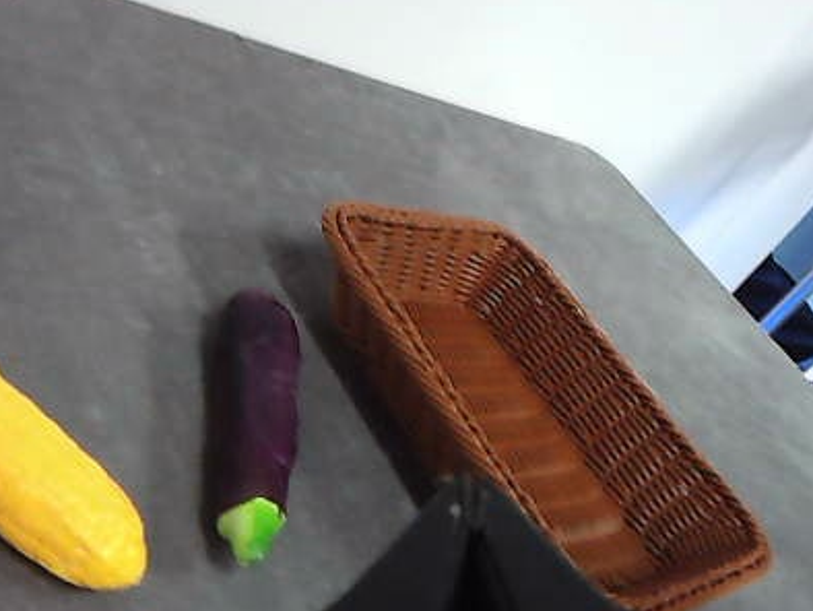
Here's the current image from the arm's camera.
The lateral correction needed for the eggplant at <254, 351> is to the left.
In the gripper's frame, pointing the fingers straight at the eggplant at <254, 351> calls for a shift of 10.4 centimeters left and 10.0 centimeters down.
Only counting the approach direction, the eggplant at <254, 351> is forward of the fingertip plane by 30.4 centimeters.
